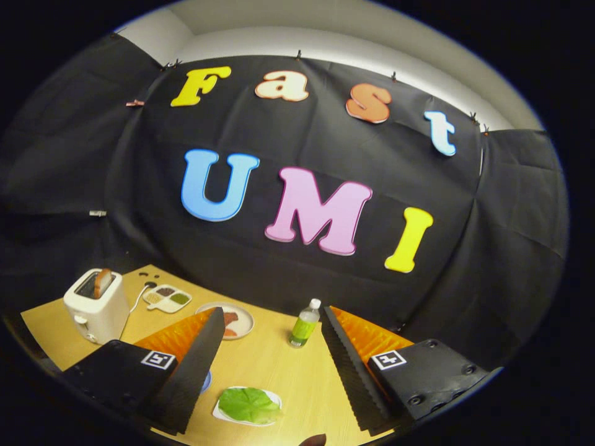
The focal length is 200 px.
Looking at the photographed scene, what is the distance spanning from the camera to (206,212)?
746mm

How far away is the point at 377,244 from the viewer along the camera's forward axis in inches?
28.62

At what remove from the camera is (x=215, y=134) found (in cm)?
71.7

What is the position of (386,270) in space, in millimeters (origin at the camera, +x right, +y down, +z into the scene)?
(357, 210, 734)

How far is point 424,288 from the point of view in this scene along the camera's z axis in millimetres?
740

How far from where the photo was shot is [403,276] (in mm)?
735

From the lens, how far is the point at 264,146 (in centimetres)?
71.1

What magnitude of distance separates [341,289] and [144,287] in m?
0.768

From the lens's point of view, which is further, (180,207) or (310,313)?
(180,207)

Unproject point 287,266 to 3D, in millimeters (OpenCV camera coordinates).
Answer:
(-34, 188, 747)

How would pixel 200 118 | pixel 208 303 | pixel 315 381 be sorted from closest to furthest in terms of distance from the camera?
1. pixel 315 381
2. pixel 208 303
3. pixel 200 118

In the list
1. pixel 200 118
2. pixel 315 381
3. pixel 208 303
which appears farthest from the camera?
pixel 200 118

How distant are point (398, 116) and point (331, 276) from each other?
0.825m

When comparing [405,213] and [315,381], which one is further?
[405,213]

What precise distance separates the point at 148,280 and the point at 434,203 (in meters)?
1.233

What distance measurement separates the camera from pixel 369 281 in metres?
0.739

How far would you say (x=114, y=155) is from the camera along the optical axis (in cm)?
69.5

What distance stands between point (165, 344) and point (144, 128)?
46.39 inches

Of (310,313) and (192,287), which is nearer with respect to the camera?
(310,313)

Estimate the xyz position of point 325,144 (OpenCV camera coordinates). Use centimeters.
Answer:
(10.7, -33.4, 70.1)

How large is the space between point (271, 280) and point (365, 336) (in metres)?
0.700

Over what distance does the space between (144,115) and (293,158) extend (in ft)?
2.992

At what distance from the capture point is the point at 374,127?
27.17 inches
